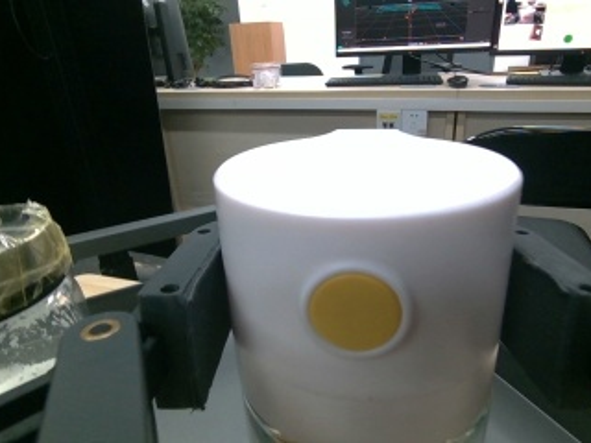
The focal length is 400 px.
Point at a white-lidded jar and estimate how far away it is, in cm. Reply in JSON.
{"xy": [366, 277], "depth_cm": 6.2}
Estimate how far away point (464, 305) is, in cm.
6.8
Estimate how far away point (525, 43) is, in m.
1.442
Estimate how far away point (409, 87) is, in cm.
145.7
